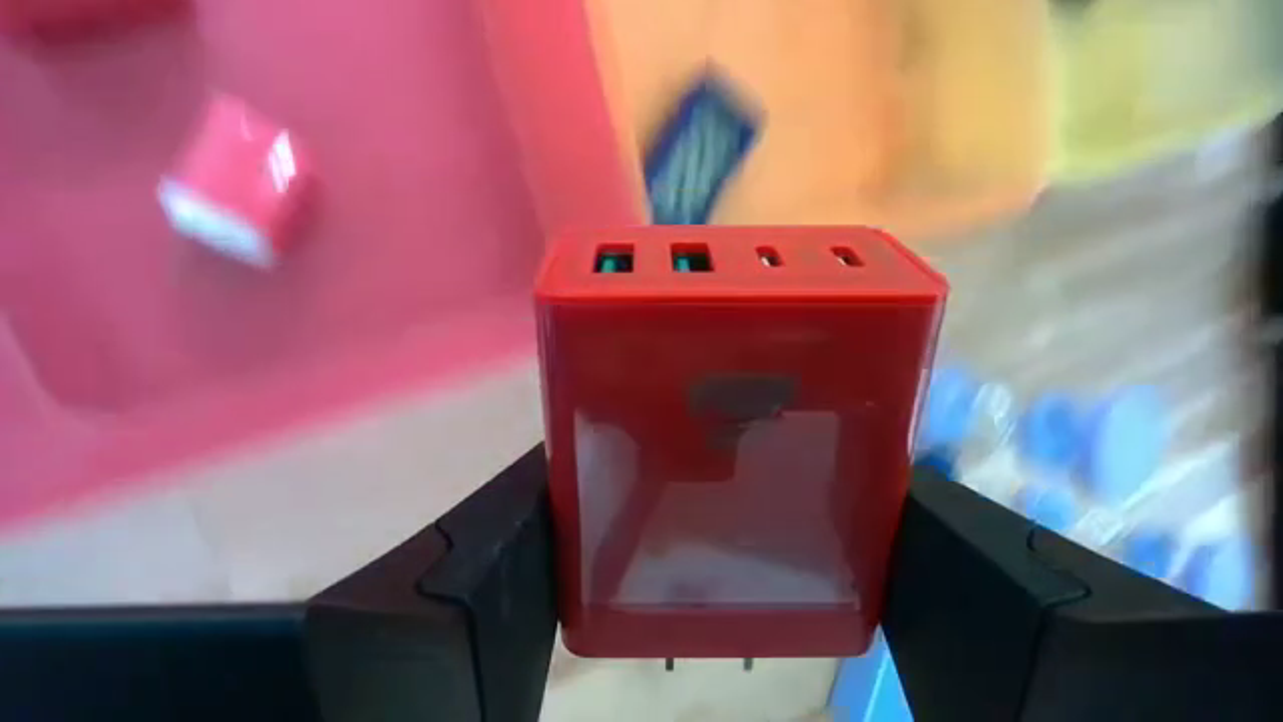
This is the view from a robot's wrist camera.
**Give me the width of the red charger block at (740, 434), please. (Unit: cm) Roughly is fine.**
4 cm

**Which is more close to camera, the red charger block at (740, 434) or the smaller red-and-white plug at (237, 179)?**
the red charger block

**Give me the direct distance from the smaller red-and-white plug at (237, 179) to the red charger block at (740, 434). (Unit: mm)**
191 mm

